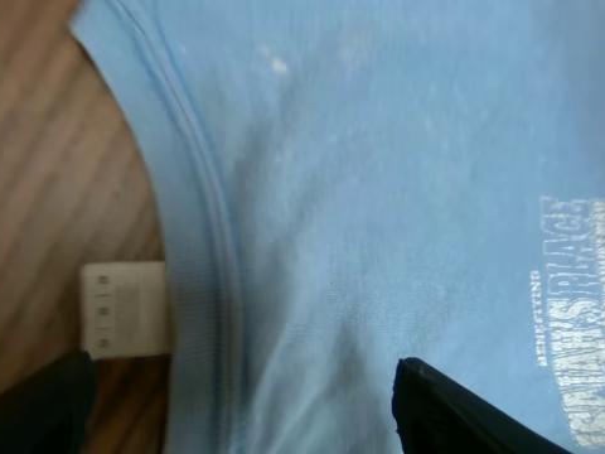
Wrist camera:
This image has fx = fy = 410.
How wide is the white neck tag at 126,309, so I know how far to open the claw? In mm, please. It measures about 25 millimeters.
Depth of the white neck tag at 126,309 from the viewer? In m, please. Maybe 0.121 meters.
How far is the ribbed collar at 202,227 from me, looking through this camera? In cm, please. Roughly 12.8 centimeters.
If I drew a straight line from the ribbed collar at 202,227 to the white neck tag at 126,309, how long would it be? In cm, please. About 3.3 centimeters, straight-line.
